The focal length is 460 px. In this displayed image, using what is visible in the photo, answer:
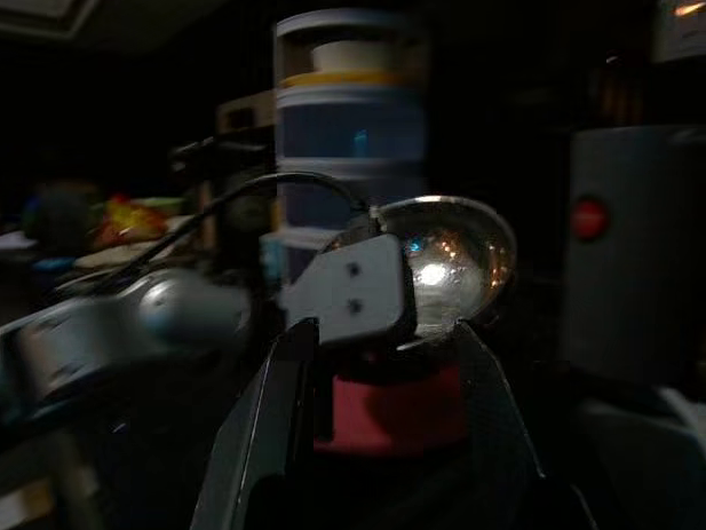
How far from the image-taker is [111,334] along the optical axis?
22.9cm

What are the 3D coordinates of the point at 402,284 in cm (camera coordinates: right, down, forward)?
(2.1, 0.8, 19.3)

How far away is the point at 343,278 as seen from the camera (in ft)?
0.707

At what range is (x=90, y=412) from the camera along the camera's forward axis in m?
0.233

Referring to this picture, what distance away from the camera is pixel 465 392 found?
0.097m

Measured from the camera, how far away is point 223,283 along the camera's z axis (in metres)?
0.262

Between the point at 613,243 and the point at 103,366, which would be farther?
the point at 613,243

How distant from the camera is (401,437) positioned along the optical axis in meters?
0.350

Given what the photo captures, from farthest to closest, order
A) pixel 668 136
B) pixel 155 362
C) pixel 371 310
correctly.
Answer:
pixel 668 136 → pixel 155 362 → pixel 371 310

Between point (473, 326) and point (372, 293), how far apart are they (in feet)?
0.301

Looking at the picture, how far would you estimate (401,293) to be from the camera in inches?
7.53

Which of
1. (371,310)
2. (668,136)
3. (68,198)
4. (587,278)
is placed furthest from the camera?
(68,198)

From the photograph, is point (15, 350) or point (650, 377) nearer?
point (15, 350)

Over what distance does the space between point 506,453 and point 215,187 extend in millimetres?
767

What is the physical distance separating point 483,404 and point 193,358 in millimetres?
195

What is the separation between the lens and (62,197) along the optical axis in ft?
2.993

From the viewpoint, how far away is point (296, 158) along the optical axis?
593mm

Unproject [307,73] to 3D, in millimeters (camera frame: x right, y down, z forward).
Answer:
(-56, -238, 566)

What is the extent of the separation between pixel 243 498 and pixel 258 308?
0.201 meters

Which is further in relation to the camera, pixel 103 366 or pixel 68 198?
pixel 68 198

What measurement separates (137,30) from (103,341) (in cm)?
95.5

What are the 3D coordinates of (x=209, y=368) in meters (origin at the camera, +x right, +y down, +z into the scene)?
(-0.079, 0.057, 0.254)

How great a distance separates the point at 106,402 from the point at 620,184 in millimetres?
423
